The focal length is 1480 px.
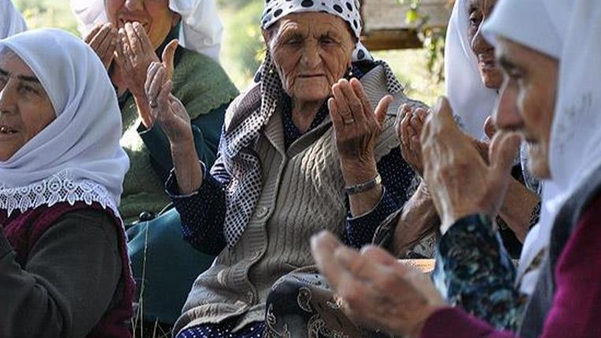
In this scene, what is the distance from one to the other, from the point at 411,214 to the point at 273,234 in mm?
610

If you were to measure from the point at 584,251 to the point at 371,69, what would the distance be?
8.56 ft

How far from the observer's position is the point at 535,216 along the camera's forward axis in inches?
158

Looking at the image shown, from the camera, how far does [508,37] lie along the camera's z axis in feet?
8.23

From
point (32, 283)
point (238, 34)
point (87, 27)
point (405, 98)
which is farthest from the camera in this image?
point (238, 34)

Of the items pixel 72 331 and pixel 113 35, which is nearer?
pixel 72 331

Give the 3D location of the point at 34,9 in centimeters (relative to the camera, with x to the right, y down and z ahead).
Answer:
(-171, -102, 946)

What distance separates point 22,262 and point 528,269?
1.67 m

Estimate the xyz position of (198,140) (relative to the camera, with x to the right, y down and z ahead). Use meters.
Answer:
(-0.37, -0.10, 5.33)

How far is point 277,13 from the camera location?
15.8ft

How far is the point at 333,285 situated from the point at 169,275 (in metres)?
2.94

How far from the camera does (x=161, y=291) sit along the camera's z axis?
5.41 meters

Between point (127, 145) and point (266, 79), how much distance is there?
1.08 metres

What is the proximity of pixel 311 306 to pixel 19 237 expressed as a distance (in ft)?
2.70

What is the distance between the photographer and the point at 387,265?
2546 millimetres

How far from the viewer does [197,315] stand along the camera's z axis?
477cm

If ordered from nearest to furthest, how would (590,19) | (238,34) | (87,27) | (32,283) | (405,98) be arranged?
1. (590,19)
2. (32,283)
3. (405,98)
4. (87,27)
5. (238,34)

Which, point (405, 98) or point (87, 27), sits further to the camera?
point (87, 27)

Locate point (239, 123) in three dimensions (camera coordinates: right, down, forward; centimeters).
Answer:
(-20, -15, 487)

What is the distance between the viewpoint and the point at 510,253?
4.24 metres

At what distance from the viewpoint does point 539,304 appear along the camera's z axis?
8.42 feet

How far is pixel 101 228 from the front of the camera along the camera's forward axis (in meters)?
3.97

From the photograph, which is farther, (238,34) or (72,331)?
(238,34)
